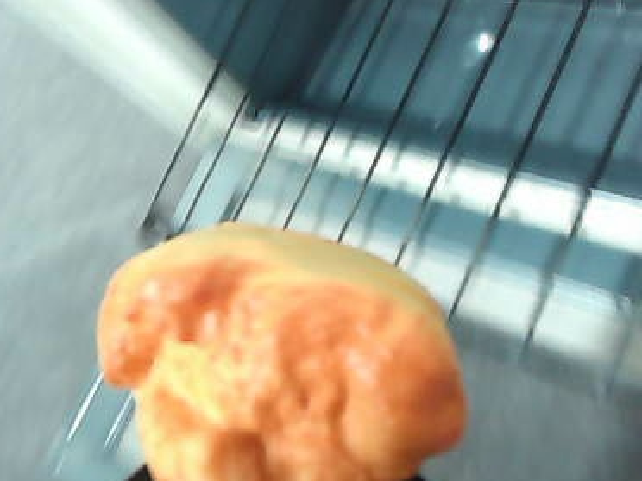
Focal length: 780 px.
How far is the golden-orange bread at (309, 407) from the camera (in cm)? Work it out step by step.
Actual size ≈ 3.9 cm
Endpoints: (154, 480), (451, 342)
Size in pixels = √((451 − 154)² + (480 − 342)²) = 327 px
Depth = focal length × actual size / size in pixels = 780 × 3.9 / 327 = 9.3 cm
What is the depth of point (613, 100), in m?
0.297
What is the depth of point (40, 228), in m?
0.470
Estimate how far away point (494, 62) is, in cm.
32.9
